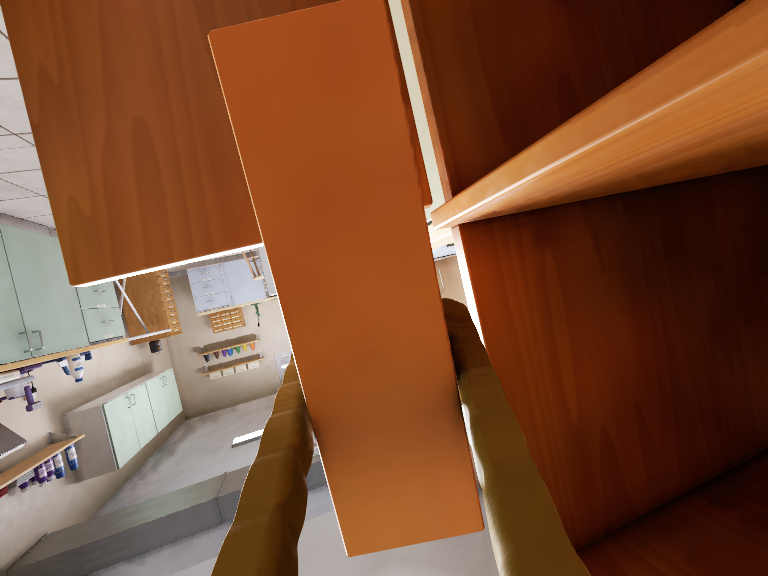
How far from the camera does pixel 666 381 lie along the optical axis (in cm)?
34.8

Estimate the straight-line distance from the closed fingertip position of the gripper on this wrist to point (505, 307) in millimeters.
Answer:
173

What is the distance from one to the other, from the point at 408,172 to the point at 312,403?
3.04 inches

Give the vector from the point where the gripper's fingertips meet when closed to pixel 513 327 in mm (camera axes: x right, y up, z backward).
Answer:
(122, -11, -132)

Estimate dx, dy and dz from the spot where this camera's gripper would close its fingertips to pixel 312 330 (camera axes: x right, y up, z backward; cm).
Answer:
(-2.2, 1.3, 7.1)

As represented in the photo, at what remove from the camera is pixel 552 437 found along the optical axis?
1.016 ft

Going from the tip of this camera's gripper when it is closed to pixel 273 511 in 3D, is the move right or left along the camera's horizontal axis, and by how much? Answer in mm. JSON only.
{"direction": "left", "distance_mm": 24}

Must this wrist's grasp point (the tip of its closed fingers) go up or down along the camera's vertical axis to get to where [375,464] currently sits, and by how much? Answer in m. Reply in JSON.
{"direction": "down", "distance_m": 0.033}

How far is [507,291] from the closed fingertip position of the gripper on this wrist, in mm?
177

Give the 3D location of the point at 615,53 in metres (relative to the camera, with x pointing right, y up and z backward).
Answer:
(0.247, 0.250, -0.346)

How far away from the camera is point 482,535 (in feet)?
4.21

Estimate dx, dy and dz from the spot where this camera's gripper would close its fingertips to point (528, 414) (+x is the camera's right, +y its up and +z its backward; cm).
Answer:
(13.6, -9.3, -13.2)

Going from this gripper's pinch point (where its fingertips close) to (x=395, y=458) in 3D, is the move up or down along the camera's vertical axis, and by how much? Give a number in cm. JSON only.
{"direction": "down", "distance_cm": 3.1}

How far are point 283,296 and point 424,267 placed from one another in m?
0.04

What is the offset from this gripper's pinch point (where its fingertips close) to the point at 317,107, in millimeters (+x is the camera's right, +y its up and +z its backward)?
(-18, 76, 81)

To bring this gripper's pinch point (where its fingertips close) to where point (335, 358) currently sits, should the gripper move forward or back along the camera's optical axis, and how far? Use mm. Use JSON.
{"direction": "back", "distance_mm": 70}

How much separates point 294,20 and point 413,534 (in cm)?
16.2

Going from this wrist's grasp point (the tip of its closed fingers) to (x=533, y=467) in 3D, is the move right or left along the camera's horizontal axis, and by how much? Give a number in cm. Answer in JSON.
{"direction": "right", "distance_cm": 3.1}

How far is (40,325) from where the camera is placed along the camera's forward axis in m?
1.87

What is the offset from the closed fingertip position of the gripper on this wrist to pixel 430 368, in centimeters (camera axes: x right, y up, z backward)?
(1.5, 0.0, 6.9)
